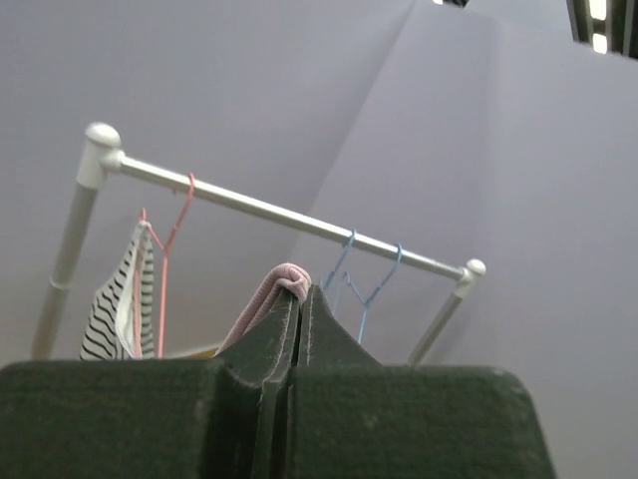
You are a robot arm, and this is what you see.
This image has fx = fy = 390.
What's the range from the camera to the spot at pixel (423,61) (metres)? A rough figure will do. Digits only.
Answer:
0.77
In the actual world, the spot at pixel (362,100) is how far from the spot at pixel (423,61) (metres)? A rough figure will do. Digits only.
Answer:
0.15
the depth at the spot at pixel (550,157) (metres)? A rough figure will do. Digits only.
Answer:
0.65
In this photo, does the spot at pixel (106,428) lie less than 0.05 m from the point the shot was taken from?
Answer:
Yes.
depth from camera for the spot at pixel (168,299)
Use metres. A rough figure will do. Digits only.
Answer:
0.83
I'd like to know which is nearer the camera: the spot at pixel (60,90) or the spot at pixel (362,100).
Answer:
spot at pixel (60,90)
